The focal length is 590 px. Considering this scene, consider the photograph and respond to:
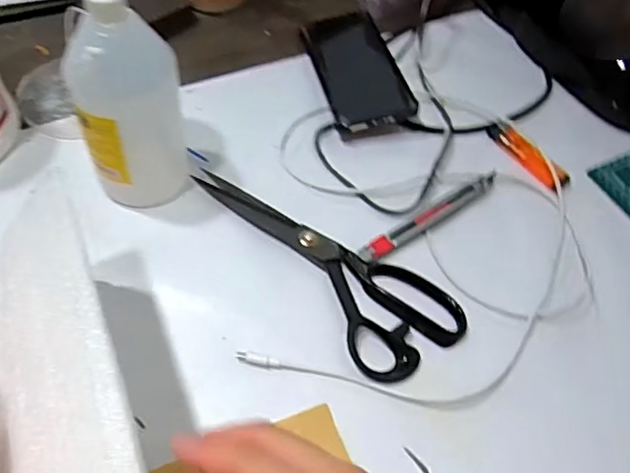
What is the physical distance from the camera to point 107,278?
43.7 cm

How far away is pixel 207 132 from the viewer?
0.529m

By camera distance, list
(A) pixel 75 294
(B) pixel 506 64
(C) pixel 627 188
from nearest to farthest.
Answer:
(A) pixel 75 294
(C) pixel 627 188
(B) pixel 506 64

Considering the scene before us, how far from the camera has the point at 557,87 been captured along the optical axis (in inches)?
23.83

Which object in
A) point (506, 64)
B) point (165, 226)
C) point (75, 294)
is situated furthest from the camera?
point (506, 64)

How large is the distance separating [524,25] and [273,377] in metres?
0.478

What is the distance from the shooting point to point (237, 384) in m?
0.404

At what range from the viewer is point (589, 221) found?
0.510 metres

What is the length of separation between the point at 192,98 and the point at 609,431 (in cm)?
44.0

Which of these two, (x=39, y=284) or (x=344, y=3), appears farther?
(x=344, y=3)

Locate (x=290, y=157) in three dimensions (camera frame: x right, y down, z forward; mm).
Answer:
(-22, -70, 527)

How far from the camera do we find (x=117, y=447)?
266mm

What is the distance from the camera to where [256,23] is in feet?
2.087

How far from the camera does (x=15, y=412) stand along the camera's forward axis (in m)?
0.331

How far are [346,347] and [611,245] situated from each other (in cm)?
25.4

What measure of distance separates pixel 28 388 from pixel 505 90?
1.635 feet

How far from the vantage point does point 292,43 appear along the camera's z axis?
0.624m

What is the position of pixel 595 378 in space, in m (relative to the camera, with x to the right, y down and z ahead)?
(0.206, 0.105, 0.435)

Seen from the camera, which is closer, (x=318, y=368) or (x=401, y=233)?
(x=318, y=368)

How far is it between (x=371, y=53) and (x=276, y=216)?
0.212 meters

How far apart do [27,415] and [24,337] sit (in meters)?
0.044

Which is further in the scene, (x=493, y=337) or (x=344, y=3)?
(x=344, y=3)

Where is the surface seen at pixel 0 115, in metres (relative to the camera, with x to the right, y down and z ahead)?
(-0.258, -0.099, 0.481)
